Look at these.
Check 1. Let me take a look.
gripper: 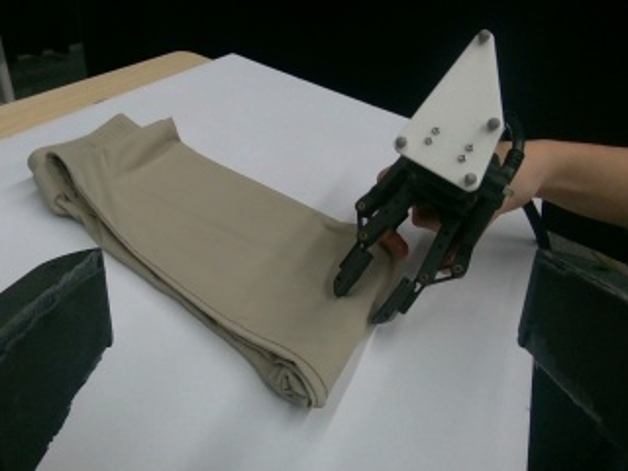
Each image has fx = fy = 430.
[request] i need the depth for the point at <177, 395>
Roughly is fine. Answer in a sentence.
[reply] The camera sees the point at <177, 395> at a depth of 247 mm.
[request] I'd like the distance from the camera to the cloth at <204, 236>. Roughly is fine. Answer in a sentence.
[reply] The distance between the lens and the cloth at <204, 236> is 342 mm.
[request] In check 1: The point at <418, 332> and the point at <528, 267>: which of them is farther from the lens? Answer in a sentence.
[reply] Checking the point at <418, 332> against the point at <528, 267>, the farther from the camera turns out to be the point at <528, 267>.
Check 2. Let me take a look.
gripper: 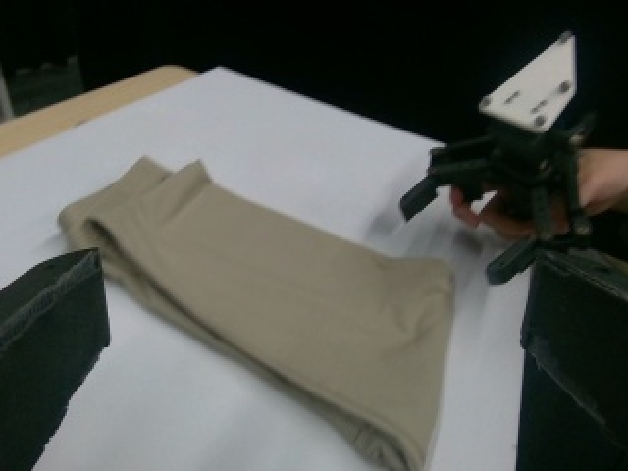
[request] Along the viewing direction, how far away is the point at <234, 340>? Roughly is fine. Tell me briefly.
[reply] The point at <234, 340> sits 286 mm from the camera.
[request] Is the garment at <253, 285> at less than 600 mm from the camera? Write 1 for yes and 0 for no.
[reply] 1
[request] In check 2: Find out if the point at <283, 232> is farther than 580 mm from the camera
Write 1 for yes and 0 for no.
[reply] 0
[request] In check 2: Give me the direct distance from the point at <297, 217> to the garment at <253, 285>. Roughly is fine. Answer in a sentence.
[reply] The Euclidean distance from the point at <297, 217> to the garment at <253, 285> measures 111 mm.
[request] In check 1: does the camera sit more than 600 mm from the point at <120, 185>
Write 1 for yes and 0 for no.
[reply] 0
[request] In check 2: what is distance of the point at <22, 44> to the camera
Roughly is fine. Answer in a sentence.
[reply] The distance from the camera to the point at <22, 44> is 2062 mm.
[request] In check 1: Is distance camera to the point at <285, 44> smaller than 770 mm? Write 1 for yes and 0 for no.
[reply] 0
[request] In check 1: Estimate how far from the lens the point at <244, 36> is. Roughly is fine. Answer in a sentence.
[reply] The estimated depth of the point at <244, 36> from the camera is 1215 mm.
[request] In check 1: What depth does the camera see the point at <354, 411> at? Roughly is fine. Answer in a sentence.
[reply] The distance between the lens and the point at <354, 411> is 269 mm.
